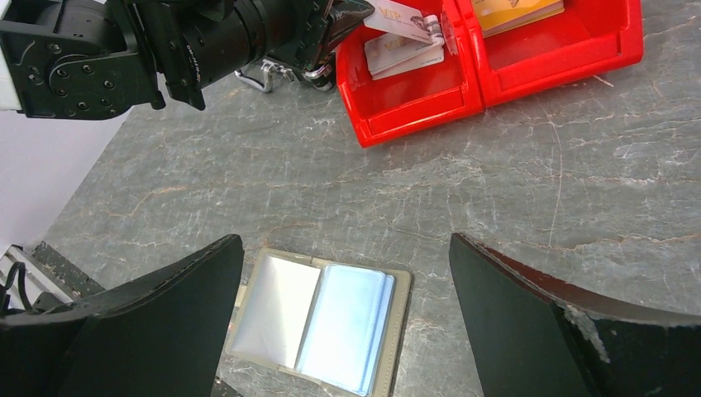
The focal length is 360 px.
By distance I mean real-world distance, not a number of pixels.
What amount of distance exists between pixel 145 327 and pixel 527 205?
286mm

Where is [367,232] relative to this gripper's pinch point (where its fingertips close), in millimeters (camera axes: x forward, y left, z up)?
(194, -19, -14)

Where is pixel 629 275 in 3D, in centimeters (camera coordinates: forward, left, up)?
(24.1, -19.2, -5.1)

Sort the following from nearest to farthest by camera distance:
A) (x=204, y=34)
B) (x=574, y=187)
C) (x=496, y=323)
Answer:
(x=496, y=323)
(x=204, y=34)
(x=574, y=187)

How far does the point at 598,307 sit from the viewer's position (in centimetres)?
7.2

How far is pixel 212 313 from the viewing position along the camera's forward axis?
0.378ft

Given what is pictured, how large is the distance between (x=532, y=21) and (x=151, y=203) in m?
0.537

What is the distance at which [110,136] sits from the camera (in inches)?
26.84

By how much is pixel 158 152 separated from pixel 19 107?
0.368 meters

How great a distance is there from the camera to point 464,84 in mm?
313

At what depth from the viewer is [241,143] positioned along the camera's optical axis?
0.489 m

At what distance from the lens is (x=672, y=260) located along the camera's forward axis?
235 mm

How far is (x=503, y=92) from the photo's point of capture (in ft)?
1.003

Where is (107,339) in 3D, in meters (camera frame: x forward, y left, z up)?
(0.066, 0.045, -0.026)

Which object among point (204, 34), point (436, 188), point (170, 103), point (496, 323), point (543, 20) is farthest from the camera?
point (170, 103)

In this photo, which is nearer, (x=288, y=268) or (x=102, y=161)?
(x=288, y=268)

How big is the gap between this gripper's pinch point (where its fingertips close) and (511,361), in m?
0.076

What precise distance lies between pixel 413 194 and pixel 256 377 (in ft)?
0.731

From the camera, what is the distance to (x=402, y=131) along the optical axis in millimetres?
342

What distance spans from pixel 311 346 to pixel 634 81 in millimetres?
354

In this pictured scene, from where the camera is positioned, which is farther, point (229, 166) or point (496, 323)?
point (229, 166)

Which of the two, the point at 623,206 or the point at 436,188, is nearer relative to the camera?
the point at 623,206

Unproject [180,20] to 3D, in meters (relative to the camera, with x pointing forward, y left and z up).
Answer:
(0.243, 0.116, 0.123)

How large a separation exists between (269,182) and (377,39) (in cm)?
21.8

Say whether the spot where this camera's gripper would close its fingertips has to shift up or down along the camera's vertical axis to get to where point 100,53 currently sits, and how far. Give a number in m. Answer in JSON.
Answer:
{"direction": "up", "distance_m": 0.106}

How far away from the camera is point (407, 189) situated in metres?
0.345

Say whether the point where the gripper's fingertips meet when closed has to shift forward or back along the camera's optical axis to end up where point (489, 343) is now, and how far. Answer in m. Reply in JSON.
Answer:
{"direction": "back", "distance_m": 0.041}
